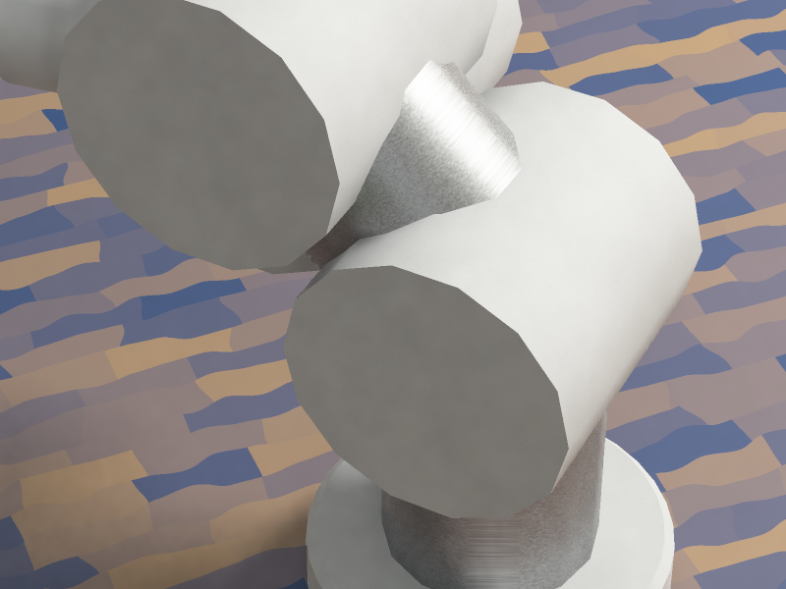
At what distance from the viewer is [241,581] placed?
97.0cm

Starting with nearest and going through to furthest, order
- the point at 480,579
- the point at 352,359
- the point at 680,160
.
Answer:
the point at 352,359 < the point at 480,579 < the point at 680,160

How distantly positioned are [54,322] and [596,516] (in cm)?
29.0

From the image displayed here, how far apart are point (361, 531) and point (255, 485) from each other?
0.083 metres

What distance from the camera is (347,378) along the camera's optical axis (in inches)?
33.24

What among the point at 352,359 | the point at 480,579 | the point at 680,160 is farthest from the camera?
the point at 680,160

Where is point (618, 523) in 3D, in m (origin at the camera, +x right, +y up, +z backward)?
(0.088, -0.089, -0.945)

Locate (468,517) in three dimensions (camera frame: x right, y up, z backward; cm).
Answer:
(2.7, -7.9, -85.7)

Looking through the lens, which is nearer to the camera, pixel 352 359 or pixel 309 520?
pixel 352 359

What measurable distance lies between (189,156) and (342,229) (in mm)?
58

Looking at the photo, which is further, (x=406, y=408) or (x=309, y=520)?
(x=309, y=520)

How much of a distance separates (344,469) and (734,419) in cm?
18.2

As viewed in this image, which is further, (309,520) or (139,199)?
(309,520)

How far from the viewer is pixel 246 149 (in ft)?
2.629

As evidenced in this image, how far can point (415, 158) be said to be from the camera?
2.689 ft

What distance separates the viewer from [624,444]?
1.030m

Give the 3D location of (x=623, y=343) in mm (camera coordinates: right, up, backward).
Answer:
(80, -17, -840)

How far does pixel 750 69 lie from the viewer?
124.2cm

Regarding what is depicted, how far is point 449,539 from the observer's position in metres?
0.898

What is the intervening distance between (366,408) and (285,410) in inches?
7.94

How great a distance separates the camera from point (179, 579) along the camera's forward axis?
38.23 inches

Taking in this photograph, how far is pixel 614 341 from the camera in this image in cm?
83.3

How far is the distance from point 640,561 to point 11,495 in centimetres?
26.5
